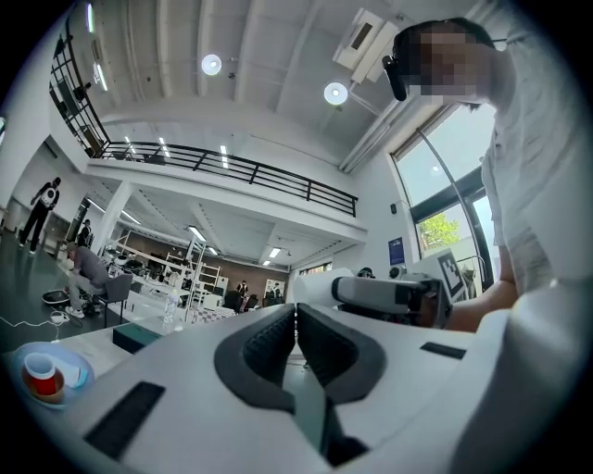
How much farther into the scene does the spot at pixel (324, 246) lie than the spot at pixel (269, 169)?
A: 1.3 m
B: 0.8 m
A

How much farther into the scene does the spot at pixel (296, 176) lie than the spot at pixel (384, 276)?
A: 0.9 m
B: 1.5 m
A

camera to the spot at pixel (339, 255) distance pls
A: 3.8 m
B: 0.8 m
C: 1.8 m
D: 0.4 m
A

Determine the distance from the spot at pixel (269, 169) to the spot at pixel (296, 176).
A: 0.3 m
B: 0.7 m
B

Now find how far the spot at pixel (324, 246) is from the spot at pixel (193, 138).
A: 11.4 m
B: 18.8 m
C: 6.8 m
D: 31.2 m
C

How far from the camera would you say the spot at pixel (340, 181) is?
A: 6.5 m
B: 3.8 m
B

